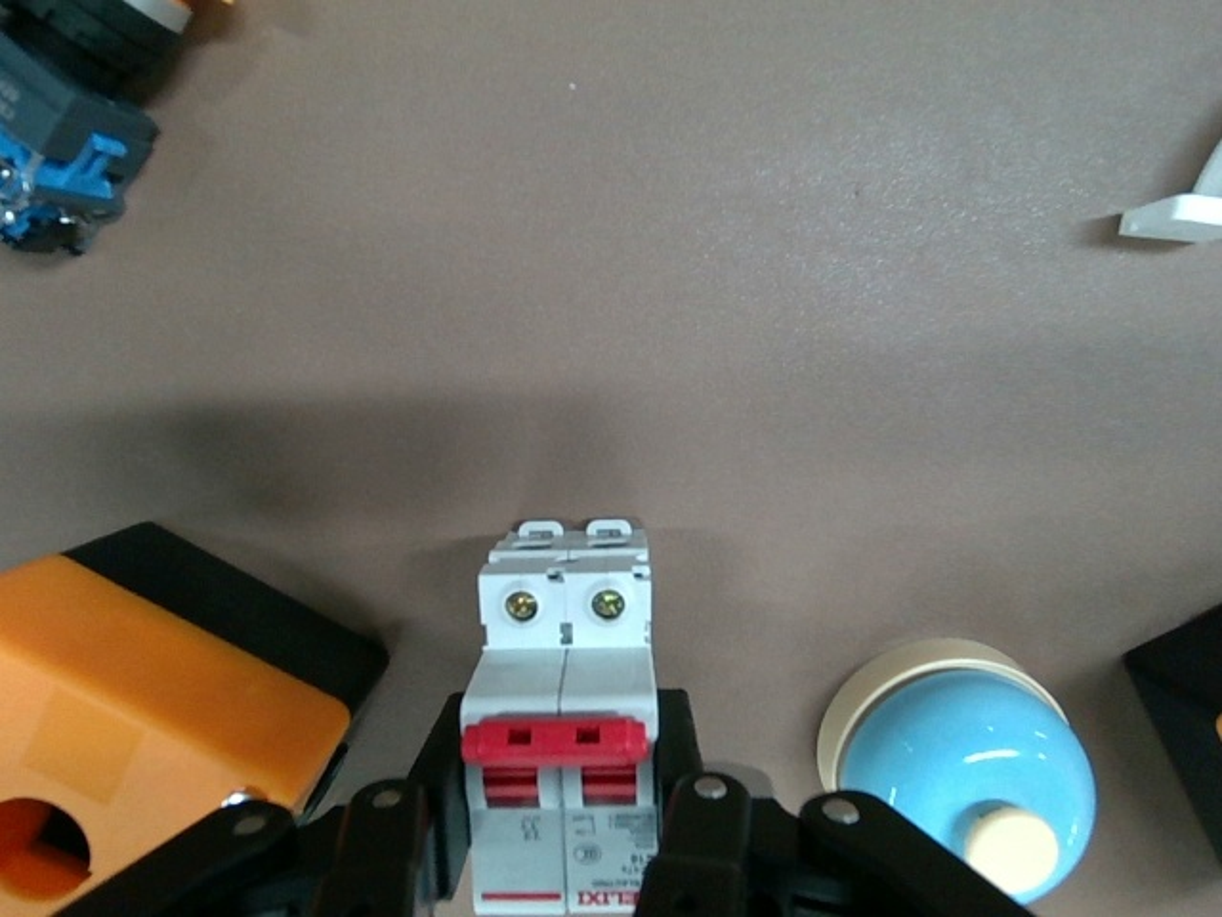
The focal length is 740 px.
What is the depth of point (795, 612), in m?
0.196
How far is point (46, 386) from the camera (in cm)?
18.9
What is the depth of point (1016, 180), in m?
0.177
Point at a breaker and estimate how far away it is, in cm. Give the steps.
Location: (558, 717)
Endpoints: (460, 720), (657, 715)
Size in the image = √((657 - 460)² + (720 - 715)²) = 197 px
True size ≈ 3.6 cm
Depth = focal length × true size / size in the image = 740 × 3.6 / 197 = 13.5 cm
